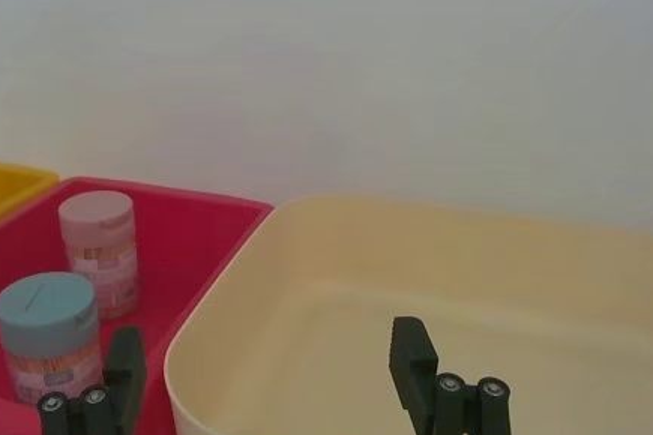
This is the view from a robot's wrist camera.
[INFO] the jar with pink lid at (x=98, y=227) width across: 4.3 centimeters
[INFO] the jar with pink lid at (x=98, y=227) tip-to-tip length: 8.7 centimeters
